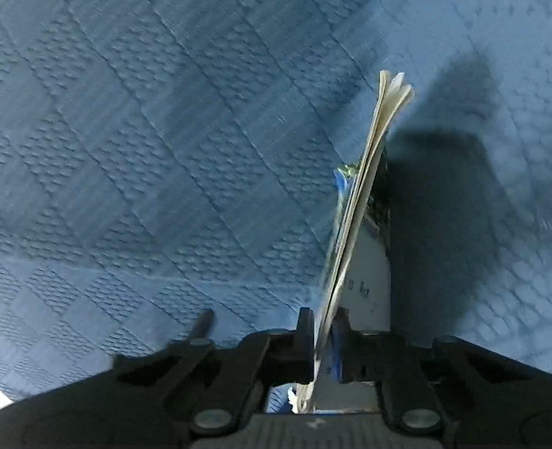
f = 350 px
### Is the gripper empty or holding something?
Holding something thin

### From where this photo was taken, how far away is the spot at (310, 270)? In centimetres, please. Roughly is fine.
37 centimetres

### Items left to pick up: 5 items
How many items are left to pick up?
5 items

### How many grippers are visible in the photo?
There is one gripper visible.

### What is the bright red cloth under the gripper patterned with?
The cloth is blue, with a diamond pattern.

### What's the camera depth reading for the blue cloth seen at (121, 126)? In centimetres, please. Roughly is fine.
29 centimetres

